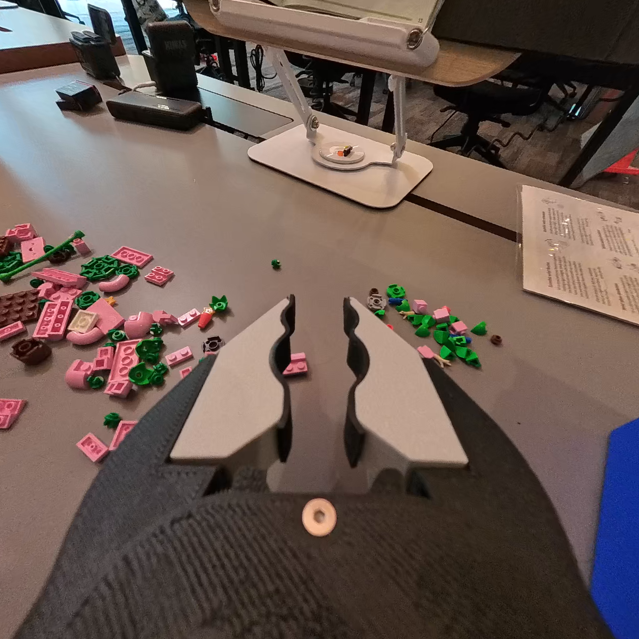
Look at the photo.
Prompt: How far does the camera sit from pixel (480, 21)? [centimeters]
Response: 19.6

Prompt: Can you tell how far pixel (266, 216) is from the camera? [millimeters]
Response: 305

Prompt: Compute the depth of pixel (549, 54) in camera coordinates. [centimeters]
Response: 18.9

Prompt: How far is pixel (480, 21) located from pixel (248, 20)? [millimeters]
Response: 193

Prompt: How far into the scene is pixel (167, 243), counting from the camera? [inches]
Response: 10.6

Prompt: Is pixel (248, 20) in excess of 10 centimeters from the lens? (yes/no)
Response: Yes.

